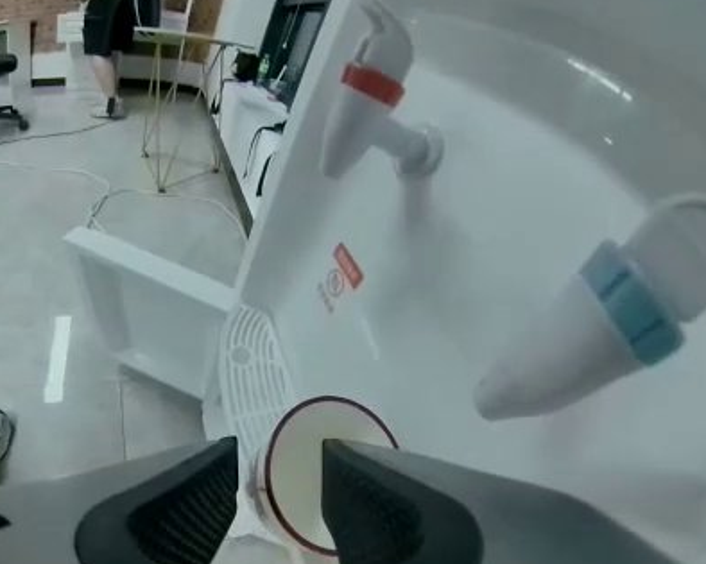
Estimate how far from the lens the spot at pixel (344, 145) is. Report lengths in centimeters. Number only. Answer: 11.3
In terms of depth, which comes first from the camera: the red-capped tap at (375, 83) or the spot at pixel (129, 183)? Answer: red-capped tap at (375, 83)
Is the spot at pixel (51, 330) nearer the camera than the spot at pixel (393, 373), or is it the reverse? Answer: spot at pixel (393, 373)
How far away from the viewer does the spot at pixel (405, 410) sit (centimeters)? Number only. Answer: 14.5
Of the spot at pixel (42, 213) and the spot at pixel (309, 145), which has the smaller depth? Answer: spot at pixel (309, 145)
